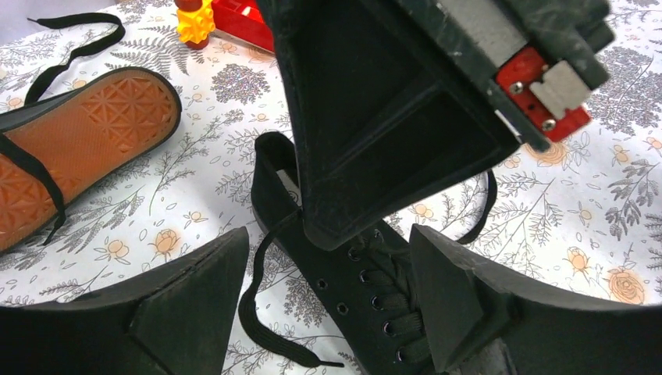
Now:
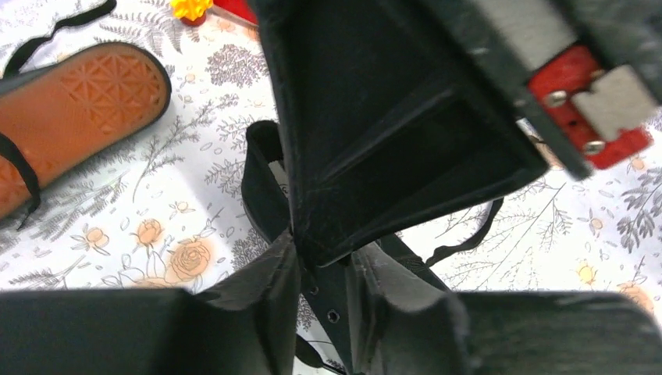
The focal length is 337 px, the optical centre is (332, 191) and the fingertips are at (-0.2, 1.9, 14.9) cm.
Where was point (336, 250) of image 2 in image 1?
[342, 233]
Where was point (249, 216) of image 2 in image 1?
[259, 222]
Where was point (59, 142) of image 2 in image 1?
[81, 161]
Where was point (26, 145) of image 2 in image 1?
[53, 165]
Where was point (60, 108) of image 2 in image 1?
[82, 130]
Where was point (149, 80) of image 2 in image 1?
[161, 100]
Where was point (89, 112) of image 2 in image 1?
[107, 133]
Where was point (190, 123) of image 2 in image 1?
[199, 139]
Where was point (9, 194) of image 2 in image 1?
[37, 211]
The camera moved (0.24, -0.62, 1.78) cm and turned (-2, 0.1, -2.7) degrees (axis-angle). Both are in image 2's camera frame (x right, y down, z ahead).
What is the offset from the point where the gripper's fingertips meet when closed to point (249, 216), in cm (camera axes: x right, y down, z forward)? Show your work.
Same point in image 1: (259, 222)
Lens distortion: small
Without the rotation = (259, 222) rotated by (2, -0.1, 2.7) degrees = (257, 207)
Disparity in y = 207 - 216 = -9 px, too small to triangulate
Depth by eye ≈ 24.3 cm
Right of the camera = (x - centre x) * depth / focal length = (249 - 332) * 24.3 / 337 = -6.0 cm
Down from the camera = (y - centre y) * depth / focal length = (216 - 191) * 24.3 / 337 = 1.8 cm
From the fingertips = (right, down, depth) - fingertips = (-6.0, 1.8, 24.3) - (-0.2, 1.9, 14.9) = (-5.8, -0.1, 9.4) cm
Would the fingertips close on that exact spot? no
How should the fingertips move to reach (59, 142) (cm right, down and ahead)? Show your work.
Same point in image 1: (81, 161)
Lens distortion: small
Without the rotation = (81, 161) rotated by (2, -0.1, 2.7) degrees = (81, 137)
Disparity in x = 81 - 59 = 22 px
Pixels from centre = 81 - 332 = -251 px
Depth = (focal length * move right - pixels from centre * move ahead) / disparity = (337 * 0.24 - (-251) * 1.78) / 22 = (80.88 - (-446.78)) / 22 = 527.66 / 22 = 24.0 cm
Right of the camera ≈ -19.7 cm
Down from the camera ≈ -3.5 cm
From the fingertips = (right, down, depth) - fingertips = (-19.7, -3.5, 24.0) - (-0.2, 1.9, 14.9) = (-19.5, -5.4, 9.1) cm
Would the fingertips close on that exact spot? no
